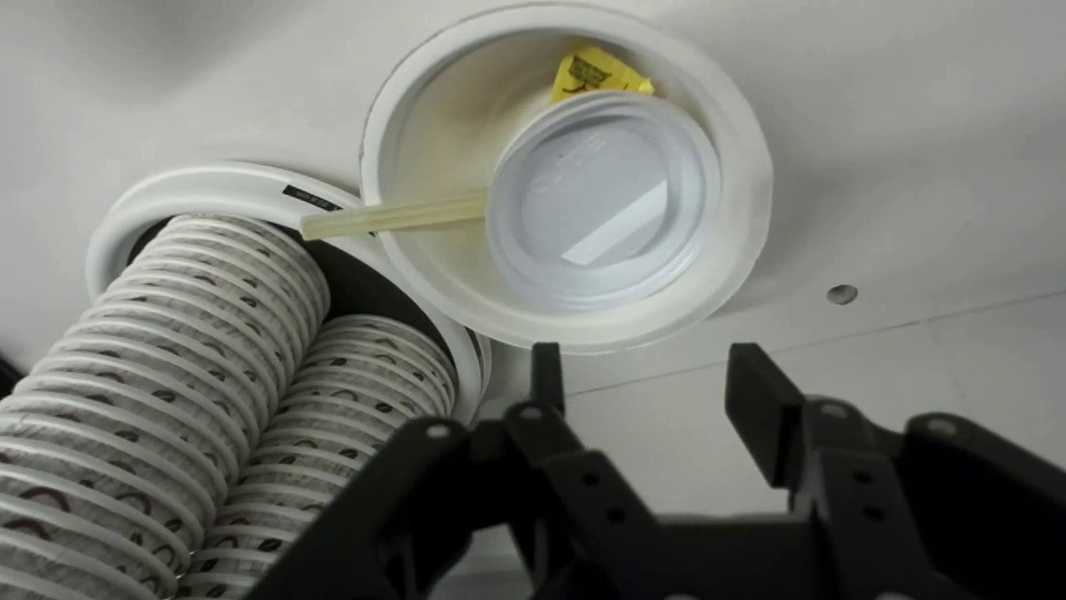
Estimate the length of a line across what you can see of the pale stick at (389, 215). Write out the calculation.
Real size ~ 7.3 cm
Edges: (301, 227), (484, 203)
Size in the image = sqrt((484 - 301)**2 + (227 - 203)**2) = 185 px
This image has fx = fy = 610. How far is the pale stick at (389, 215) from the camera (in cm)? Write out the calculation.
Depth = focal length * real size / size in the image = 610 * 7.3 / 185 = 24.1 cm
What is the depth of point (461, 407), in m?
0.367
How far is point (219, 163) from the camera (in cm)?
29.4
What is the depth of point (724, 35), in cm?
22.9
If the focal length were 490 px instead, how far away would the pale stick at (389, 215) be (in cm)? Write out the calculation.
Depth = focal length * real size / size in the image = 490 * 7.3 / 185 = 19.3 cm
